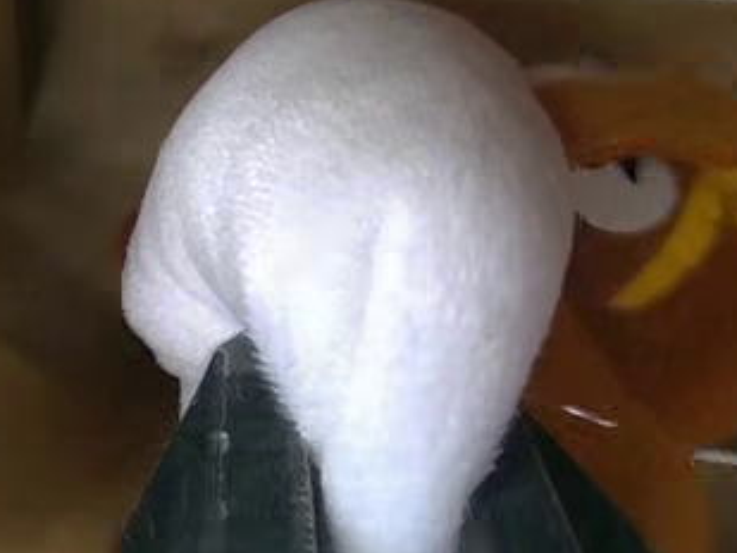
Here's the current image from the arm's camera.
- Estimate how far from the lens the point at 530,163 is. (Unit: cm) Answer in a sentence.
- In this image, the depth of the point at 530,163 is roughly 7.1 cm.
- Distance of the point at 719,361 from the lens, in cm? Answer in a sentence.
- The point at 719,361 is at a depth of 13.1 cm.
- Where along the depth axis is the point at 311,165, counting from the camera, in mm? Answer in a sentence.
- Measured from the camera, the point at 311,165 is 70 mm away.
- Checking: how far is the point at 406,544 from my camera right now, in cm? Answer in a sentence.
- The depth of the point at 406,544 is 6.9 cm.
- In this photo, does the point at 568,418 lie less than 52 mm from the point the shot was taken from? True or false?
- false
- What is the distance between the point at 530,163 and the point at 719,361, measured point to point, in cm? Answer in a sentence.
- The distance from the point at 530,163 to the point at 719,361 is 7.2 cm.
